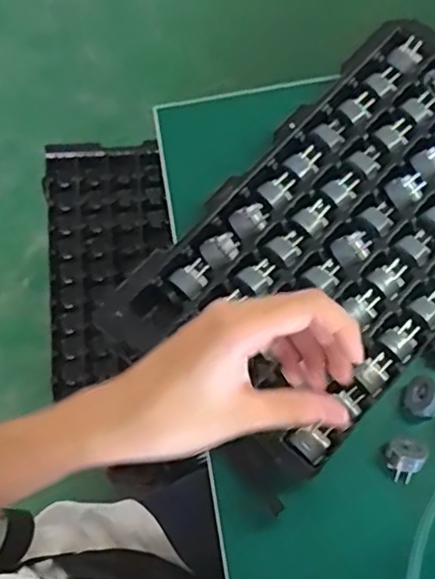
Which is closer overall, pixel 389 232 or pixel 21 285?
pixel 389 232

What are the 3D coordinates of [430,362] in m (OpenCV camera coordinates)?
(0.160, 0.054, 0.440)

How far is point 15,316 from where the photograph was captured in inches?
55.16

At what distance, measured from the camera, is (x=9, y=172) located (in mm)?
1563

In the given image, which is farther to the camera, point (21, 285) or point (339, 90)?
point (21, 285)

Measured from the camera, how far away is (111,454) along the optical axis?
0.30 metres

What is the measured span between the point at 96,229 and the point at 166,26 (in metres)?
0.98

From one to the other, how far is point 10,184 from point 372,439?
130.2 centimetres

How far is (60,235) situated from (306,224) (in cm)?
45.9

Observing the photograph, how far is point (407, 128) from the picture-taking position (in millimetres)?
504

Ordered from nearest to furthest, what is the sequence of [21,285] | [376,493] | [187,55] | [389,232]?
[376,493]
[389,232]
[21,285]
[187,55]

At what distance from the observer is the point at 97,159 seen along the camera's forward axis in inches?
34.83

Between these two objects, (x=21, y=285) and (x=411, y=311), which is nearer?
(x=411, y=311)

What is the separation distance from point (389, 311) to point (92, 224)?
0.53 meters

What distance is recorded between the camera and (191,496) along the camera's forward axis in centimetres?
53.6

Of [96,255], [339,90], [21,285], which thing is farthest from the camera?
[21,285]

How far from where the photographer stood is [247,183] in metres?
0.50

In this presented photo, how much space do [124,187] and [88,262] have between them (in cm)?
11.4

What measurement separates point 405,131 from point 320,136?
69 millimetres

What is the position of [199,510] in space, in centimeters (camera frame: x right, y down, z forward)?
(-1.6, 19.4, 52.1)

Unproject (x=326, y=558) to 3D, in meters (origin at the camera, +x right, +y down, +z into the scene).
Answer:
(0.077, 0.192, 0.408)

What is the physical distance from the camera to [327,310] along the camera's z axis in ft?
0.95

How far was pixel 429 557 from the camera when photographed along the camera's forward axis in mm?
388
